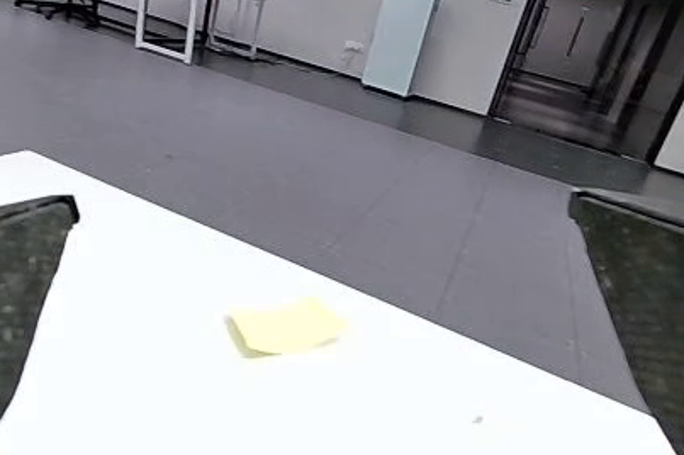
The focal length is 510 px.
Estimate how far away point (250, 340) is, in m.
0.387
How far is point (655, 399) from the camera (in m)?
0.074
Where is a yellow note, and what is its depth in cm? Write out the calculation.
Pixel: (287, 325)
Endpoints: (232, 337), (344, 319)
Span in pixels = √((344 − 232)² + (337 − 319)²) = 113 px
True span ≈ 9.8 cm
Distance from the camera = focal length × true span / span in pixels = 510 × 9.8 / 113 = 44.2 cm
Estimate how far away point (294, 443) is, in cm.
31.3
